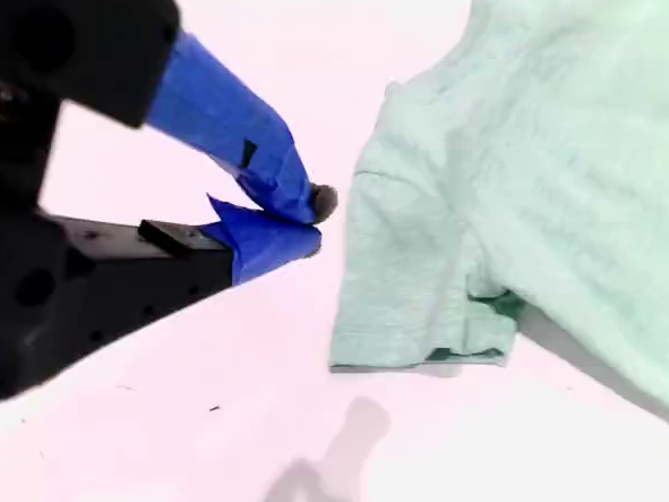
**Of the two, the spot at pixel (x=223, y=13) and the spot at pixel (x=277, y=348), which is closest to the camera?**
The spot at pixel (x=277, y=348)

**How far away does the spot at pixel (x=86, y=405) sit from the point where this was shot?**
Roughly 22.9 cm

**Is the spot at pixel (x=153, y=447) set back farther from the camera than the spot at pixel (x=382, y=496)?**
Yes

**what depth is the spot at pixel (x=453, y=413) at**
Roughly 15.4 cm

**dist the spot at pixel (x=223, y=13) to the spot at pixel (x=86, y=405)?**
Roughly 29.8 cm

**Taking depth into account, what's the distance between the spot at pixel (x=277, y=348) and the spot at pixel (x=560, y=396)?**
Roughly 10.5 cm

